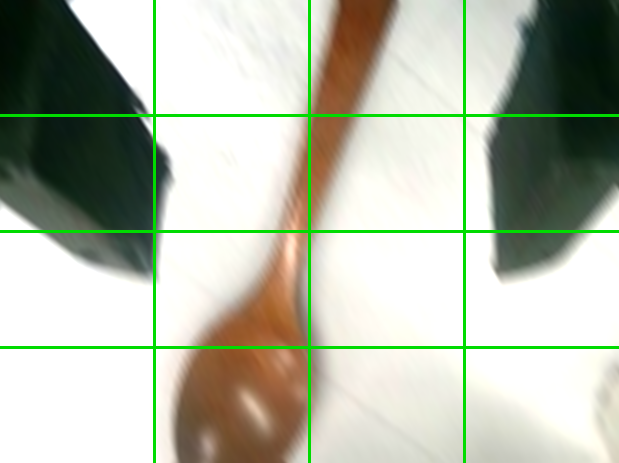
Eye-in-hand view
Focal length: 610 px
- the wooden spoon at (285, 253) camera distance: 185 mm
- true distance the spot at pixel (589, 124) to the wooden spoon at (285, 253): 124 mm
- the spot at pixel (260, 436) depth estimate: 192 mm
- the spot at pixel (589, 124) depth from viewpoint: 68 mm
